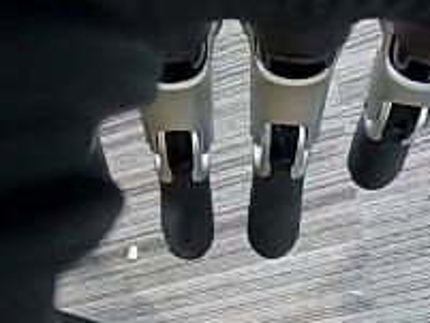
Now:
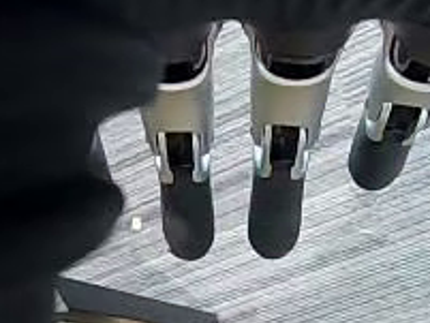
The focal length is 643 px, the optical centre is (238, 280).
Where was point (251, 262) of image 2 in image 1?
[240, 305]
